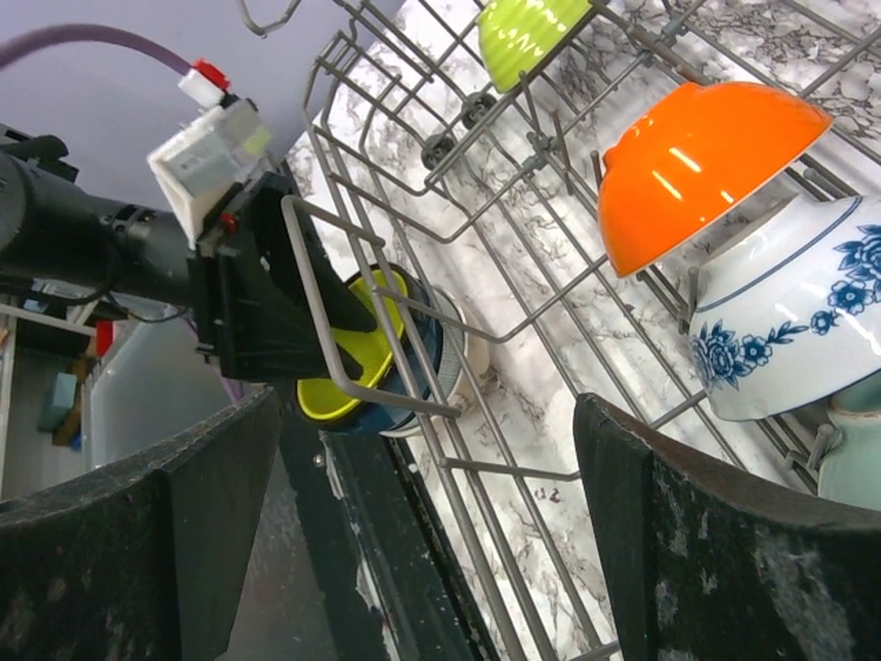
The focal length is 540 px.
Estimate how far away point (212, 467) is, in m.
0.108
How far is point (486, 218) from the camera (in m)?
0.477
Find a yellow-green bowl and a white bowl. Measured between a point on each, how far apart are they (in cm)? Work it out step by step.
Yellow-green bowl: pixel (521, 30), depth ≈ 35.8 cm
White bowl: pixel (785, 331), depth ≈ 19.1 cm
Gap across the image ≈ 21.4 cm
Depth gap = 35.8 − 19.1 = 16.7 cm
Straight-line distance = √(gap across the image² + depth gap²) = √(21.4² + 16.7²) = 27.1 cm
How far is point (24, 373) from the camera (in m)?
3.023
